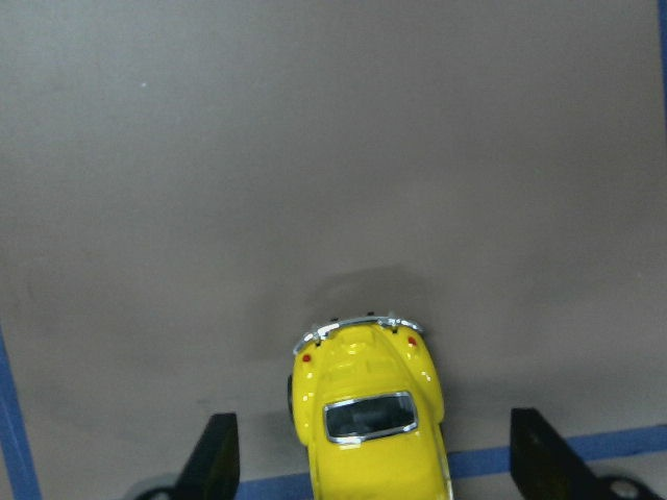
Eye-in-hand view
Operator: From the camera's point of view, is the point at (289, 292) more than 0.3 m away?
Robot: Nope
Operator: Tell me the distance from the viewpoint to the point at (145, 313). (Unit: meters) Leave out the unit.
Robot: 0.166
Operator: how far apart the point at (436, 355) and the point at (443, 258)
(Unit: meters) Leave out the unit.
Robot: 0.034
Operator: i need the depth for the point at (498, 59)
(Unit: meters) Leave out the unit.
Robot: 0.156
